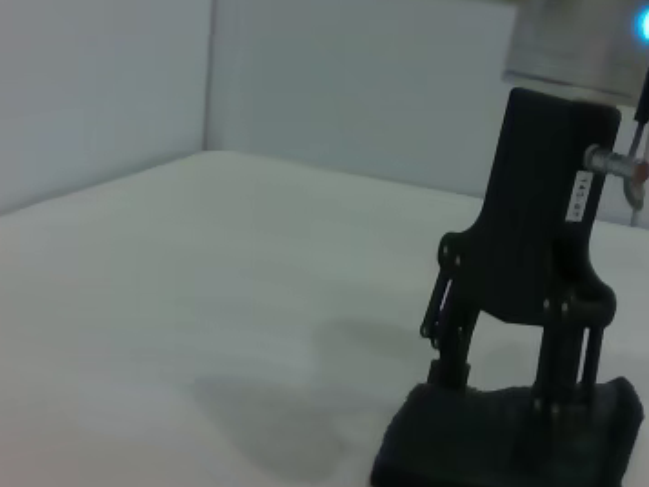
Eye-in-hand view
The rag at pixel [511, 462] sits 472 mm from the camera.
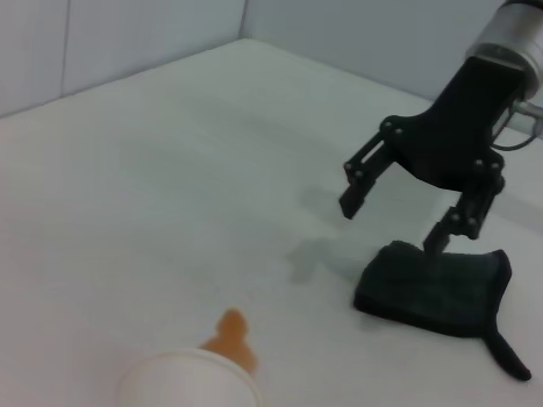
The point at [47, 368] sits 401 mm from the camera.
